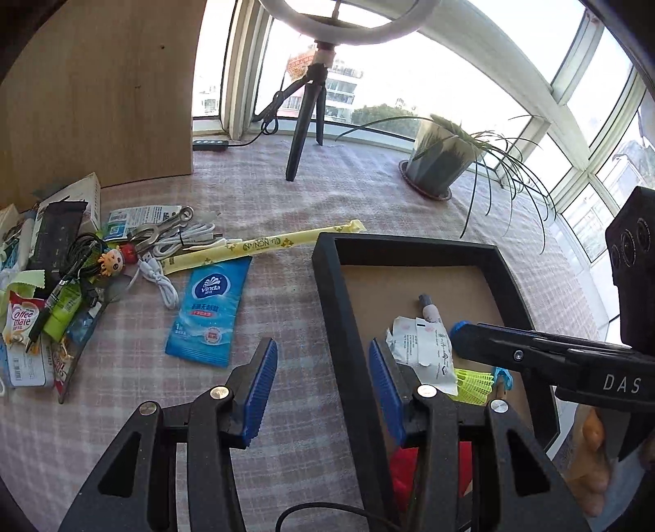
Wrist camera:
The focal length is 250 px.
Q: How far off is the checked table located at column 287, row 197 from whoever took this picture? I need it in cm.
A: It's roughly 34.6 centimetres from the lens.
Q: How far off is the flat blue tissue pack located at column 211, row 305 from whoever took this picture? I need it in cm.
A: It's roughly 22.1 centimetres from the lens.
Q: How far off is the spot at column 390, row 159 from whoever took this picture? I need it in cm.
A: It's roughly 50.4 centimetres from the lens.
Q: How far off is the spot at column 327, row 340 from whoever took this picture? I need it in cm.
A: It's roughly 25.0 centimetres from the lens.
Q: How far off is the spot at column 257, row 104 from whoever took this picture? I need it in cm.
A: It's roughly 39.0 centimetres from the lens.
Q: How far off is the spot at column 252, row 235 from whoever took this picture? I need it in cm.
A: It's roughly 29.2 centimetres from the lens.
